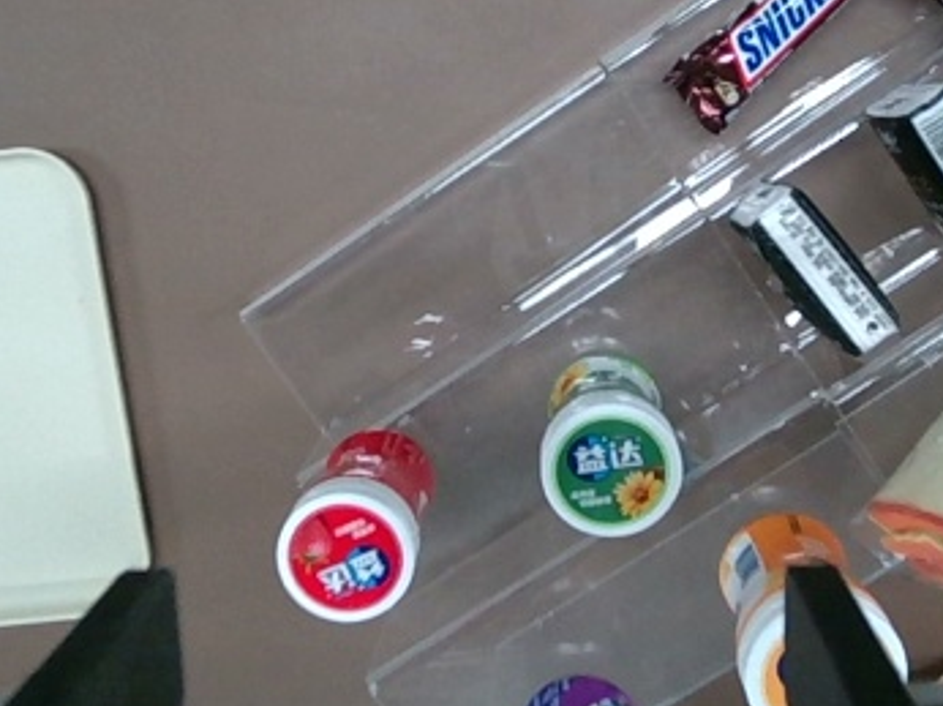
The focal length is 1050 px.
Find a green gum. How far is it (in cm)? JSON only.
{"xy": [614, 451], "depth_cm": 40.7}
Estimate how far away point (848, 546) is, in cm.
42.3
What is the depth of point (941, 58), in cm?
52.4
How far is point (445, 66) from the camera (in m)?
0.56
